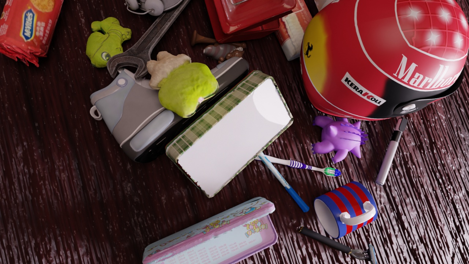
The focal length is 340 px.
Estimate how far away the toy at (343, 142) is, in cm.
61.3
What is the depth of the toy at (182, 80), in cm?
50.5
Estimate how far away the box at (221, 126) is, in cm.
55.3
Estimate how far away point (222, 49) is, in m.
0.592
